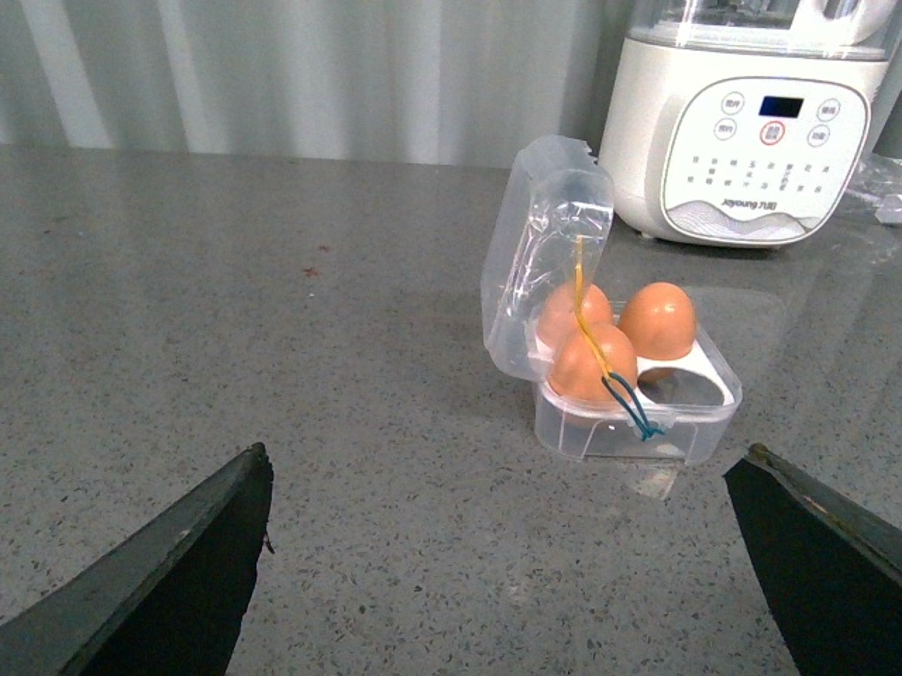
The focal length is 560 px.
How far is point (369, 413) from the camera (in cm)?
30.2
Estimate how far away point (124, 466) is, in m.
0.263
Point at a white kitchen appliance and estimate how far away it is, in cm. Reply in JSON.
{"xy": [734, 137], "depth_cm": 44.9}
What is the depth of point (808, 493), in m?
0.083
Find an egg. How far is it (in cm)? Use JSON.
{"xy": [658, 316], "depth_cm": 29.1}
